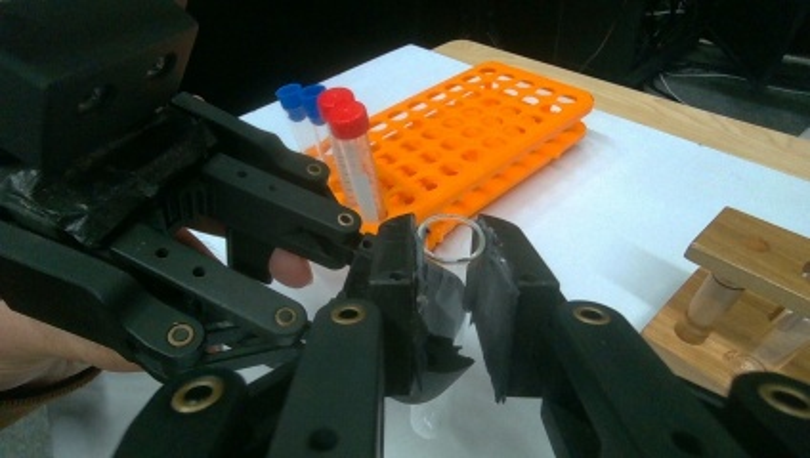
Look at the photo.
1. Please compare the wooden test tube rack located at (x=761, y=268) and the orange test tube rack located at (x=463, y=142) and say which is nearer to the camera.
the wooden test tube rack
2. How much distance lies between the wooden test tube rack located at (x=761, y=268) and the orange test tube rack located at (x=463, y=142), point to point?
19.9 cm
